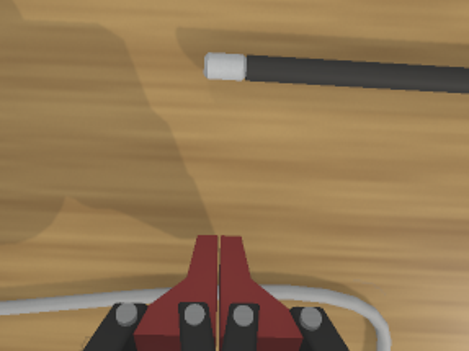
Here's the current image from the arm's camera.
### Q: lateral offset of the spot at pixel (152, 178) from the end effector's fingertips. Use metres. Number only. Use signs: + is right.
-0.020

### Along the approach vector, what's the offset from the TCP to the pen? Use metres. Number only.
0.022

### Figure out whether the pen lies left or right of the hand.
right

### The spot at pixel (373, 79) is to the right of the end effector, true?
Yes.

